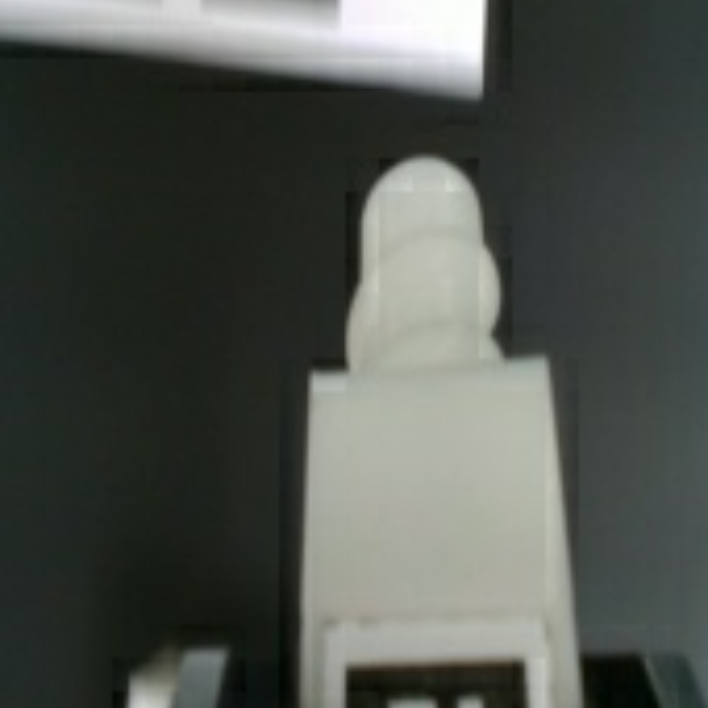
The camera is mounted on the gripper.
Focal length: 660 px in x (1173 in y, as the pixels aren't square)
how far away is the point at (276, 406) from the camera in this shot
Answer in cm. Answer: 21.4 cm
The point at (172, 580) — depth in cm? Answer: 21.2 cm
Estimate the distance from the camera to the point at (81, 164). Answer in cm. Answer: 22.5 cm
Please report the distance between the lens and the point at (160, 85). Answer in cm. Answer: 22.6 cm
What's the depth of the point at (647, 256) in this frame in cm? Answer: 21.1 cm
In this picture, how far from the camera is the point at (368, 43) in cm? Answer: 22.2 cm
